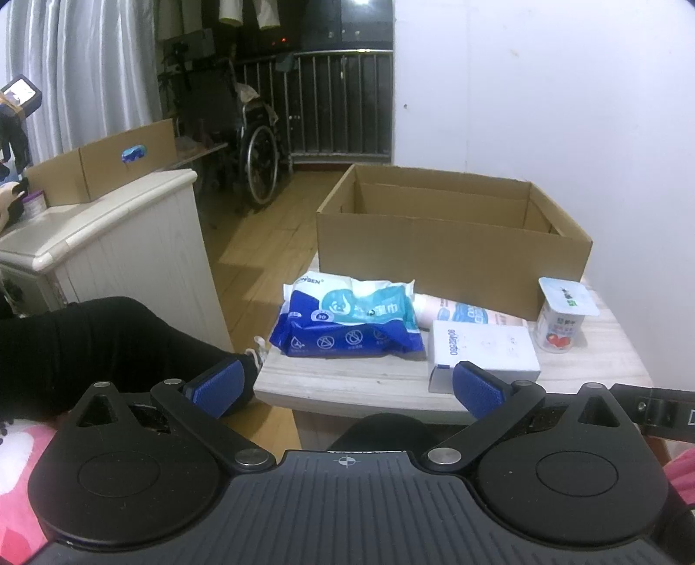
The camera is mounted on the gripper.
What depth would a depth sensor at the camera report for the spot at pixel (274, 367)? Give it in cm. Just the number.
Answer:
30.2
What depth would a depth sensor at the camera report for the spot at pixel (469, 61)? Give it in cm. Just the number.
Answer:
80.0
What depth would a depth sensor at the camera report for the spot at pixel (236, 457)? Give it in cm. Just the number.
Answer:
6.4
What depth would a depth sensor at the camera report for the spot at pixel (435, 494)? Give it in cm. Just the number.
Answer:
5.3
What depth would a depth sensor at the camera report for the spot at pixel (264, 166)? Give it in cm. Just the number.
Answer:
179.8
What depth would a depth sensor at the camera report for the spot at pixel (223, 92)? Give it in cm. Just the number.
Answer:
137.7
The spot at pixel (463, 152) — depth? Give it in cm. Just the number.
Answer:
99.6
